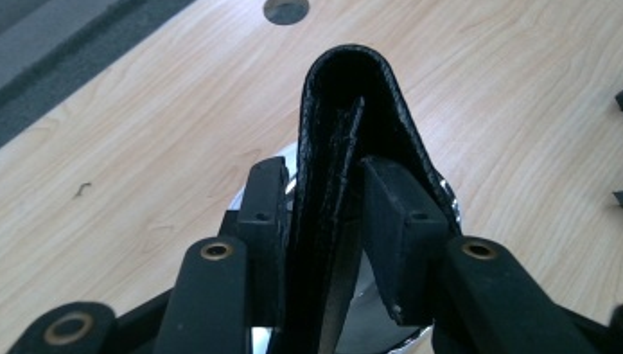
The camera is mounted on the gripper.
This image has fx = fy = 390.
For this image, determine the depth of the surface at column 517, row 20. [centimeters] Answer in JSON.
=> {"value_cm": 38.7}
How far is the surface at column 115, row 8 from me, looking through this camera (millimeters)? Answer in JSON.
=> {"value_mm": 1222}
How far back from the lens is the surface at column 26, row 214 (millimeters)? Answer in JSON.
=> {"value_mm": 327}
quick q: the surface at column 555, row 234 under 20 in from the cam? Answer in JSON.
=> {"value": true}
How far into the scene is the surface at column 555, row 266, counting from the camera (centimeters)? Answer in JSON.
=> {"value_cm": 29.8}
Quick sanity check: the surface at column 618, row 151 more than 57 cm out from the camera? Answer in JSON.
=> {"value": false}
